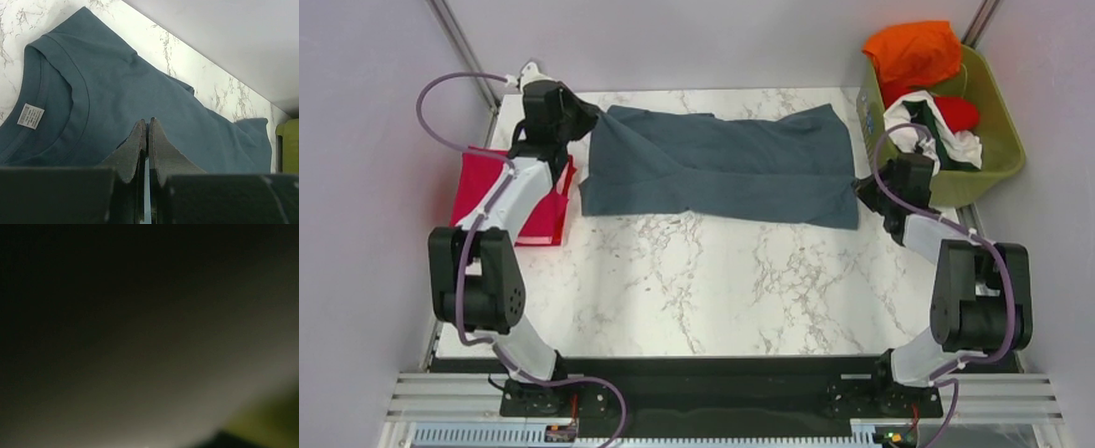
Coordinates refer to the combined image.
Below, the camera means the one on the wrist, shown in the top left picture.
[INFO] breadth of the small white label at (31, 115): 2.3 cm
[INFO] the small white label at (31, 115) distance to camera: 29.7 cm
